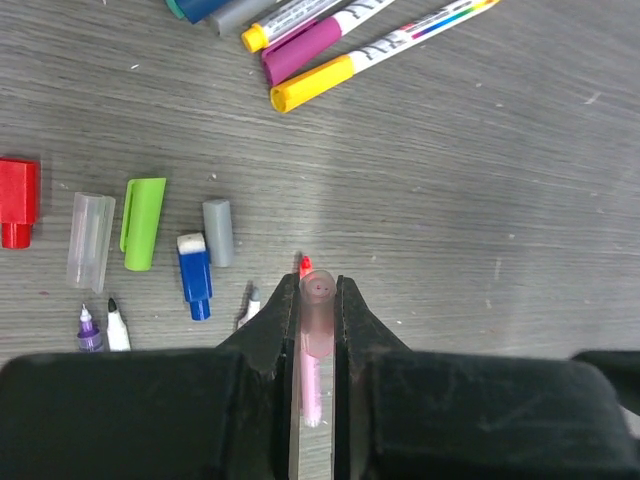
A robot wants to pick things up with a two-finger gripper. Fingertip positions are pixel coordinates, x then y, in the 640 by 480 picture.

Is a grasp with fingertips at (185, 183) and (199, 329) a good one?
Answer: Yes

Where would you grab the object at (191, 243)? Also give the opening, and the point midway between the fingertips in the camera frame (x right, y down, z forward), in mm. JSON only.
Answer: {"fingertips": [[198, 336], [211, 172]], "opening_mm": 82, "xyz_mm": [-55, 8, 188]}

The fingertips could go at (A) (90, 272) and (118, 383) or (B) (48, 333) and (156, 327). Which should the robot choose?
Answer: B

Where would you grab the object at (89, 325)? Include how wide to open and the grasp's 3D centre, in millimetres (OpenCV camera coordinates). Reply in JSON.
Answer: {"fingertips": [[50, 318], [156, 326]], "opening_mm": 44, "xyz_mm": [-98, 37, 177]}

